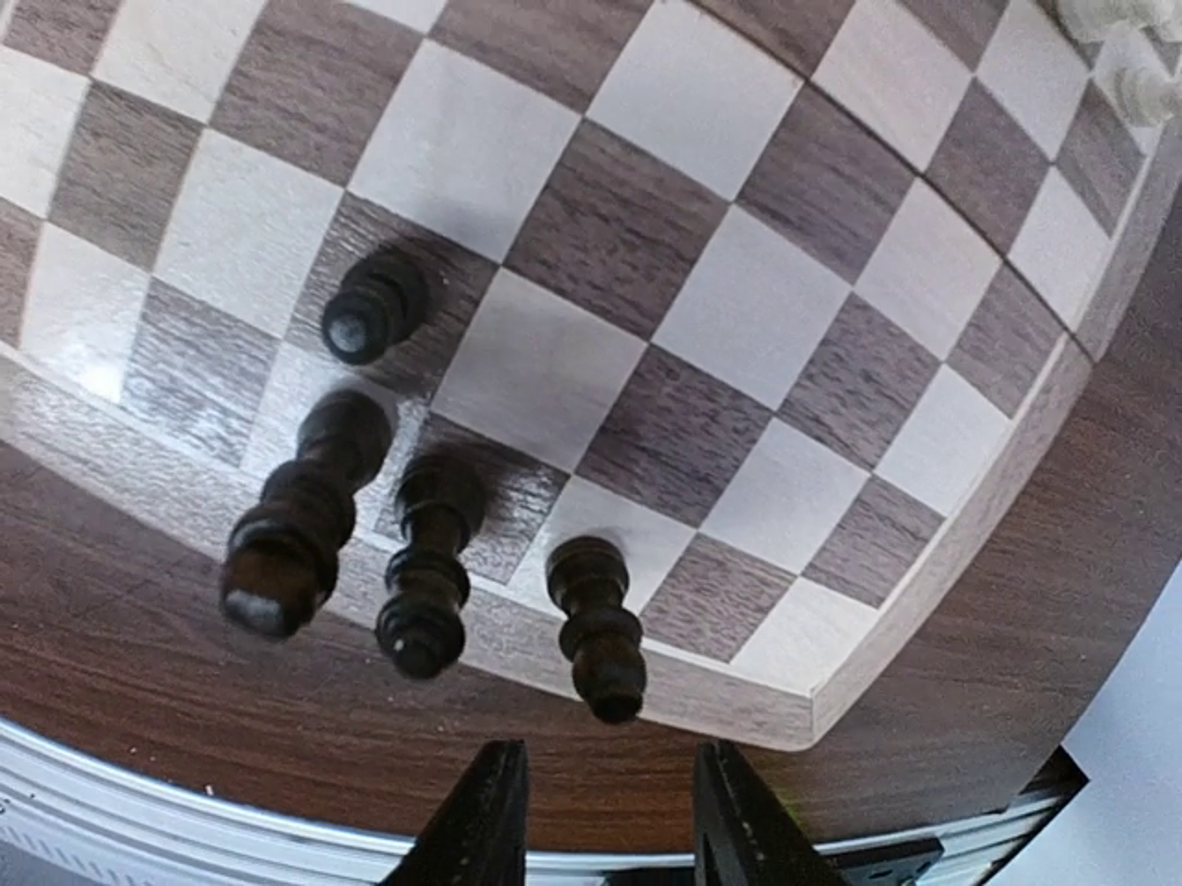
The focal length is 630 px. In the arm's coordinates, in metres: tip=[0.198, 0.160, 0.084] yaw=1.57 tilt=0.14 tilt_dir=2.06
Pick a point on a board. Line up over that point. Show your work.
Board: at (739, 305)
Where the gripper would land: (581, 613)
Offset right in the image ~ 0.032 m
Offset up in the image ~ 0.067 m
Image right, in the arm's axes = (cos(yaw), sin(yaw)) = (cos(1.57), sin(1.57)) = (0.001, 1.000)
Image up, in the arm's axes = (-sin(yaw), cos(yaw)) = (-1.000, 0.001)
Move = offset right * image right + offset up * image up = 0.032 * (0.001, 1.000) + 0.067 * (-1.000, 0.001) = (-0.067, 0.032) m
New position = tip + move = (0.198, 0.160) + (-0.067, 0.032) = (0.131, 0.192) m
Distance to move = sqrt((-0.067)**2 + 0.032**2) = 0.074 m
Lined up to begin with (within 0.02 m)? 0.074 >= 0.02, so no
